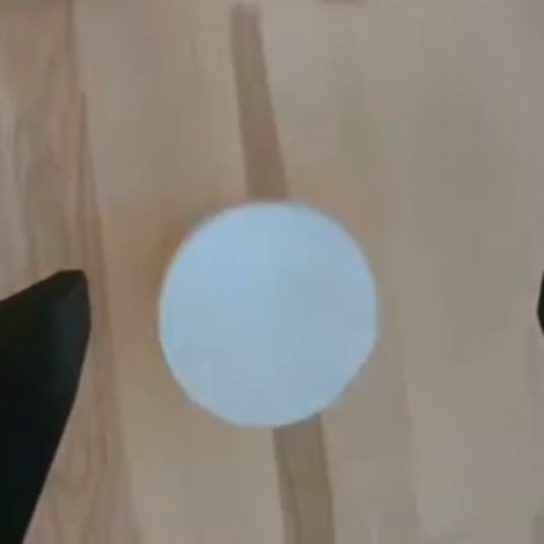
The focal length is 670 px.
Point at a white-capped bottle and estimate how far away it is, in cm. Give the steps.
Pixel: (269, 315)
Opposite edges: (267, 202), (267, 428)
Size in the image = 428 - 202 = 226 px
Actual size: about 4.5 cm
Depth = focal length * actual size / size in the image = 670 * 4.5 / 226 = 13.3 cm
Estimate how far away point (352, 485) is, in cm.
21.0
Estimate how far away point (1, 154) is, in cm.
18.8
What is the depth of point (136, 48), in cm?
19.4
